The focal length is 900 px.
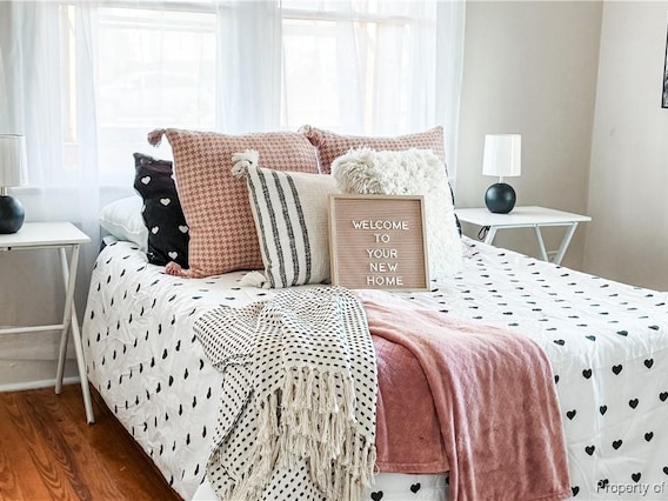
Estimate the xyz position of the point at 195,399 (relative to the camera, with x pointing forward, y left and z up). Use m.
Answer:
(2.23, 0.34, -0.37)

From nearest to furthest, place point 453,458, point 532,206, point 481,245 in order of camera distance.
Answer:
point 453,458, point 481,245, point 532,206

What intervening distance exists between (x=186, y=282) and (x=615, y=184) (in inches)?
102

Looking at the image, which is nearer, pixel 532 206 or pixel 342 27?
pixel 342 27

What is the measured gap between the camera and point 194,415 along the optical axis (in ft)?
7.31

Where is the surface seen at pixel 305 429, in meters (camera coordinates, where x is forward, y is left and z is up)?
(1.85, 0.06, -0.37)

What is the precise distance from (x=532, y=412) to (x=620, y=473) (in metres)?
0.36

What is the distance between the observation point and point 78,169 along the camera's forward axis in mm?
3290

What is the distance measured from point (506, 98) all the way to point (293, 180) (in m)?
1.78

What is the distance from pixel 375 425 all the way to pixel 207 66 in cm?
198

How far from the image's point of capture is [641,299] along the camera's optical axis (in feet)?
8.55

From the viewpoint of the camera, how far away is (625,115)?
4361mm

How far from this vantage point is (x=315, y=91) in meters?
3.69

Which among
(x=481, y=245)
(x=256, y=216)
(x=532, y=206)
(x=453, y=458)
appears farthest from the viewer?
(x=532, y=206)

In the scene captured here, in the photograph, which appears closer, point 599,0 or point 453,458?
point 453,458

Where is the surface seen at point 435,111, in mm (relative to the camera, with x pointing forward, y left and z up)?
(3950, -449, 615)

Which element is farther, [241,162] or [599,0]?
[599,0]

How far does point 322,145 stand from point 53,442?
134cm

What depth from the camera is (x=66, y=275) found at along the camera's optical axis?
323 cm

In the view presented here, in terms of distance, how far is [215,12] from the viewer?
343 centimetres

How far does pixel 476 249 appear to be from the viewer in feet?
10.9

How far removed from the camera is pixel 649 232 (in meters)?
4.29

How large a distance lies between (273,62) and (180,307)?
140 cm
